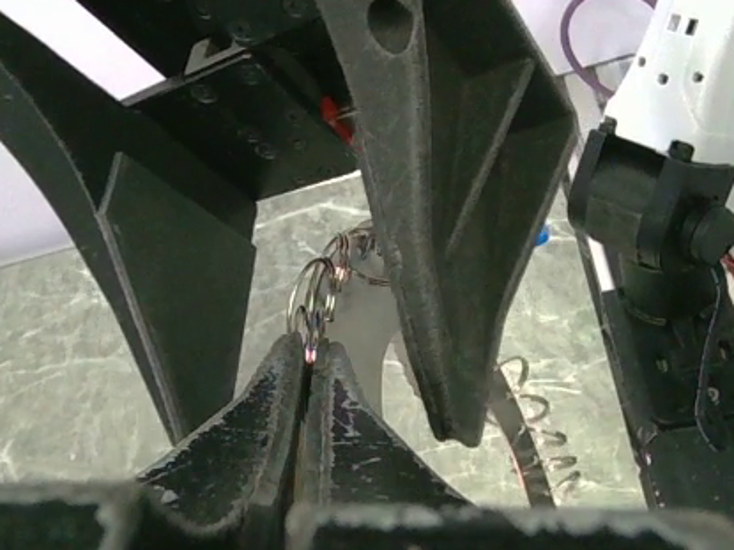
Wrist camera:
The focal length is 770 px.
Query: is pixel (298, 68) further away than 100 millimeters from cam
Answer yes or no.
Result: yes
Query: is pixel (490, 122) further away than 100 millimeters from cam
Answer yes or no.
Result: yes
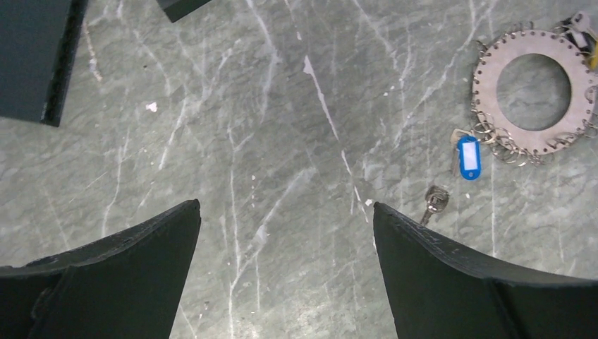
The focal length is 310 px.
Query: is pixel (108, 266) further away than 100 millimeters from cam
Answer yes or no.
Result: no
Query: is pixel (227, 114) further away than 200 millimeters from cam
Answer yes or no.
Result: yes
